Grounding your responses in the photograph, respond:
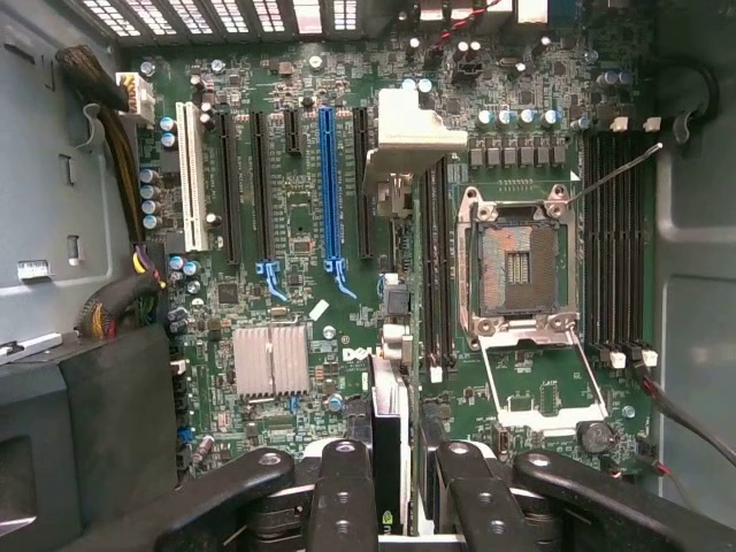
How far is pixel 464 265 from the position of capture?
284mm

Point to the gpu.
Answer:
[389, 421]

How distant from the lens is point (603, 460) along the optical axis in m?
0.301

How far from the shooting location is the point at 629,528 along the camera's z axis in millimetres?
88

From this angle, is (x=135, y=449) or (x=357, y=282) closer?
(x=135, y=449)

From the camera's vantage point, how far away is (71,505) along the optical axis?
171mm

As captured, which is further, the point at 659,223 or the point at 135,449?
the point at 659,223

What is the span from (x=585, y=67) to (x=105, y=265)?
12.14 inches

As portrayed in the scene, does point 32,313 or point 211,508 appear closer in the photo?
point 211,508

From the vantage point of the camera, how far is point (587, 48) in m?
0.279

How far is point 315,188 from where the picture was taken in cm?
27.9

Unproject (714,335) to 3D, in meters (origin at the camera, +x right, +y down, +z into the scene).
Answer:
(0.193, 0.030, 0.249)

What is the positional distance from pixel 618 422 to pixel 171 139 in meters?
0.336

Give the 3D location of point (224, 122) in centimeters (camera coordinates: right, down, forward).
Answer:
(-8.4, -9.4, 26.7)

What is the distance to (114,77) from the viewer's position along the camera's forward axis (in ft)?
0.856

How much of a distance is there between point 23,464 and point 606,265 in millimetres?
310

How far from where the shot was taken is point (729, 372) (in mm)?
240

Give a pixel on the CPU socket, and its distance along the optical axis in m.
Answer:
(516,265), 0.286 m

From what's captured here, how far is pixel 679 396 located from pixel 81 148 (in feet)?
1.212
